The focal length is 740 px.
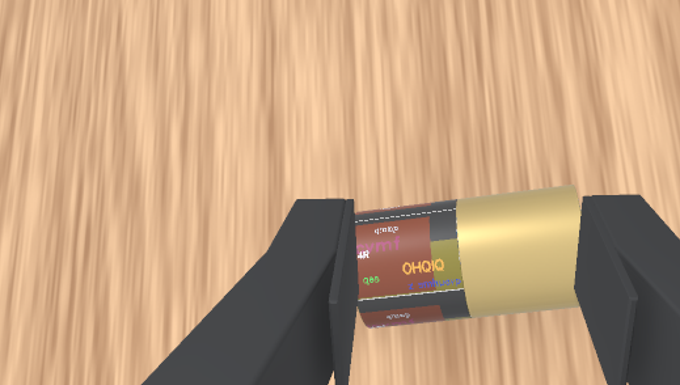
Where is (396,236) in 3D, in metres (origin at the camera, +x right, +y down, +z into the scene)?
(0.015, 0.012, 0.194)

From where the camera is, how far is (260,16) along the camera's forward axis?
265 millimetres

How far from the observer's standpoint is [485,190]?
0.735ft

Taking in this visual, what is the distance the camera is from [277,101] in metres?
0.253

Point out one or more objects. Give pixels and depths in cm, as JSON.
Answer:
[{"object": "battery", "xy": [468, 257], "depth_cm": 18.7}]

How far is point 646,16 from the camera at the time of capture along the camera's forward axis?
0.226 m

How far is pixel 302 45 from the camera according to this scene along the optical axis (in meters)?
0.257

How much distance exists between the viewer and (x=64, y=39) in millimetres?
284

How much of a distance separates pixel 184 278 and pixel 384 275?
0.262 ft

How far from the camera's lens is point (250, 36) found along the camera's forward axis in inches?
10.36

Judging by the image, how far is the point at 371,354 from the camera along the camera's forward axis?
0.219 m

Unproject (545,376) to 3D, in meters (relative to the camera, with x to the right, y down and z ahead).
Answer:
(0.058, 0.052, 0.204)
